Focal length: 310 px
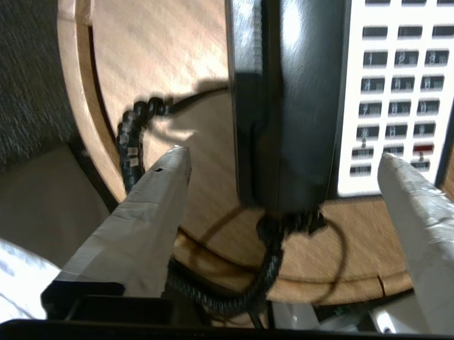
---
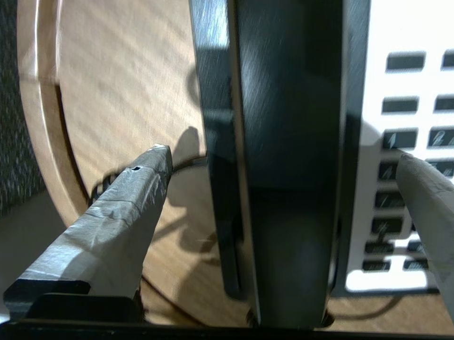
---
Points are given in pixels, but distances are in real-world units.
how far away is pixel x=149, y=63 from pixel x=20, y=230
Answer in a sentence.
The direct distance between pixel x=20, y=230 and pixel x=149, y=63 works out to 29.6 cm.
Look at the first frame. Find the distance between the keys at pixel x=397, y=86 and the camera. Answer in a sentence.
The keys at pixel x=397, y=86 lie at roughly 17.7 cm from the camera.
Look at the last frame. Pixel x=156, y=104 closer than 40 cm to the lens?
yes
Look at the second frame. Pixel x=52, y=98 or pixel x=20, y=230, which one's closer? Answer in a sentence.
Weighing pixel x=20, y=230 against pixel x=52, y=98 for camera distance, the nearer is pixel x=52, y=98.
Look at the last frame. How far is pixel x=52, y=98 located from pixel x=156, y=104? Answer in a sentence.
The segment joining pixel x=52, y=98 and pixel x=156, y=104 has a length of 6.1 cm.
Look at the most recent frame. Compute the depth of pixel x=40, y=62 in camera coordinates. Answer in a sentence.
The camera depth at pixel x=40, y=62 is 18.0 cm.
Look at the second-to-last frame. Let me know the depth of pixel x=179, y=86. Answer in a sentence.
In camera coordinates, pixel x=179, y=86 has a depth of 22.1 cm.
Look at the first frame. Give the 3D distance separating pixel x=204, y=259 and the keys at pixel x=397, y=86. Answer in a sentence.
The estimated distance from the keys at pixel x=397, y=86 to pixel x=204, y=259 is 19.3 cm.
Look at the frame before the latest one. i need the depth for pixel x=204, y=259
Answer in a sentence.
From the lens, pixel x=204, y=259 is about 26.2 cm away.
